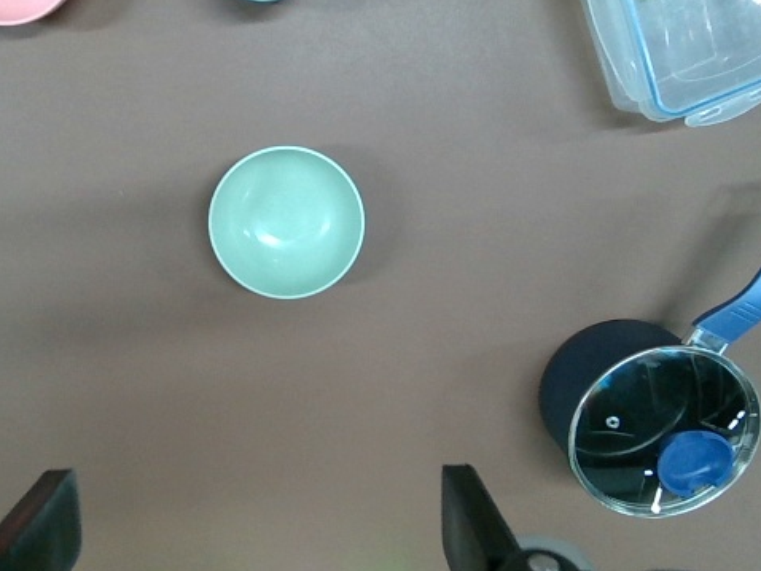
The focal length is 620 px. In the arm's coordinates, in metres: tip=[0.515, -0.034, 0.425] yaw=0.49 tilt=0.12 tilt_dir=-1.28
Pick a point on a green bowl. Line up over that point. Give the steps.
Green bowl: pixel (287, 220)
Where the gripper would land: (297, 210)
Error right in the picture ≈ -0.009 m
Error up in the picture ≈ -0.010 m
Picture right, in the arm's axes = (cos(yaw), sin(yaw)) = (cos(0.49), sin(0.49)) = (0.882, 0.471)
Picture up, in the arm's axes = (-sin(yaw), cos(yaw)) = (-0.471, 0.882)
Move = error right × picture right + error up × picture up = -0.009 × (0.882, 0.471) + (-0.010) × (-0.471, 0.882) = (-0.003, -0.013) m
Target = tip + move = (0.515, -0.034) + (-0.003, -0.013) = (0.512, -0.047) m
Distance to move = √((-0.003)² + (-0.013)²) = 0.013 m
Lined up before the move (within 0.02 m)? 0.013 < 0.02, so yes
